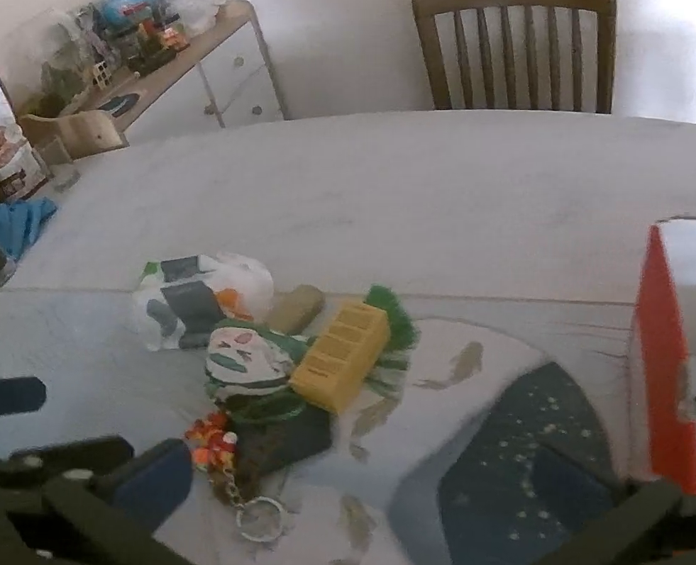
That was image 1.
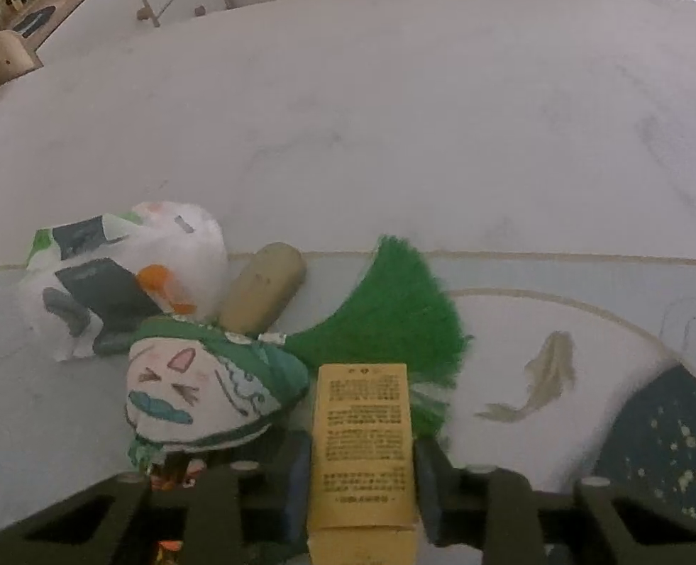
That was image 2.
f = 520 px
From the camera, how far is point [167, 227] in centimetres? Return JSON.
{"answer_cm": 24.3}
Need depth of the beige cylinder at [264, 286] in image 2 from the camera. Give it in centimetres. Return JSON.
{"answer_cm": 24.7}
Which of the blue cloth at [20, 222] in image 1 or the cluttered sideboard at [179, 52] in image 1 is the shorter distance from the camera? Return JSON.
{"answer": "blue cloth"}
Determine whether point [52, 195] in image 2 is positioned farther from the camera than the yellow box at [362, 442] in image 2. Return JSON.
{"answer": true}
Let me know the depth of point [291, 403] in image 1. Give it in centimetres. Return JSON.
{"answer_cm": 33.6}
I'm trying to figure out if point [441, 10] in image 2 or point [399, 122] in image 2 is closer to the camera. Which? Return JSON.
{"answer": "point [399, 122] in image 2"}
